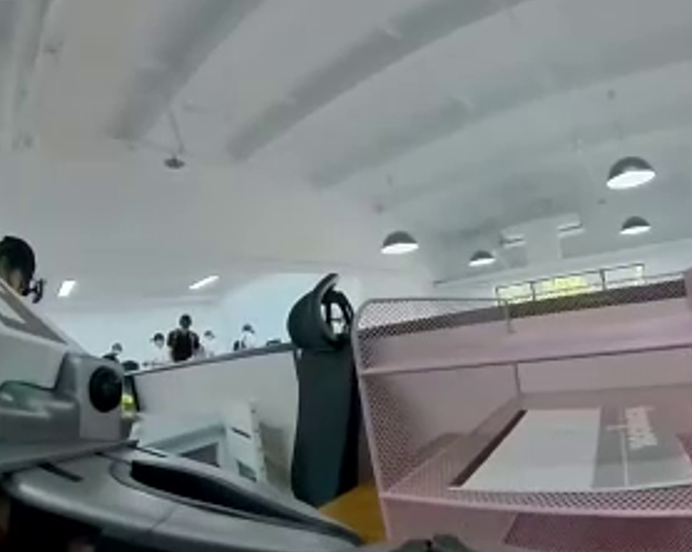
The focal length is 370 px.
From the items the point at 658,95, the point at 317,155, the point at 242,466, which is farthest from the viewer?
the point at 317,155

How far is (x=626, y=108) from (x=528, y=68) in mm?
1352

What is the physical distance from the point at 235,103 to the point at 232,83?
286mm

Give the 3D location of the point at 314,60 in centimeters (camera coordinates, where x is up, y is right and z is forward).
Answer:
(205.3, -35.2, 353.1)

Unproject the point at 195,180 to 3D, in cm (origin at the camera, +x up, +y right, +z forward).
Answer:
(129.3, -200.6, 508.6)

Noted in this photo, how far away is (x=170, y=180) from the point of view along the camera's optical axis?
4913 millimetres

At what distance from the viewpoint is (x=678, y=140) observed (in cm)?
361.4

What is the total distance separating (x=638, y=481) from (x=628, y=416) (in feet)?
0.453

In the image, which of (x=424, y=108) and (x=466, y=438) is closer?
(x=466, y=438)

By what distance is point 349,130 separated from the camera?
14.889 ft

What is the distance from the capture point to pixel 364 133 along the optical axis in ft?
15.068

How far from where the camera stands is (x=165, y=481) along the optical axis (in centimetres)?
13.5

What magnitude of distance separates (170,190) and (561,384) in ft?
17.496

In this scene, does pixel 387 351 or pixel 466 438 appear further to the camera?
pixel 466 438

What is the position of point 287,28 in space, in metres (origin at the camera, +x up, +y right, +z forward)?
(2.155, -0.573, 3.158)

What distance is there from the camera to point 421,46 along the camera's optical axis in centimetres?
332.6

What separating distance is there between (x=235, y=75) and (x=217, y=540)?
4223 mm

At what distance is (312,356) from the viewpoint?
0.970 metres

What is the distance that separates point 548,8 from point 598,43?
2.188 feet

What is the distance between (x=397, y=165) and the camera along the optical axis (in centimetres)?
516.5

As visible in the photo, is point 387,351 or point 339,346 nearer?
point 387,351

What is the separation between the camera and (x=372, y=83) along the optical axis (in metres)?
3.814

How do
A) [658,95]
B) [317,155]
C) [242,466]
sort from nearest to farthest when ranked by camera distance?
[242,466]
[658,95]
[317,155]
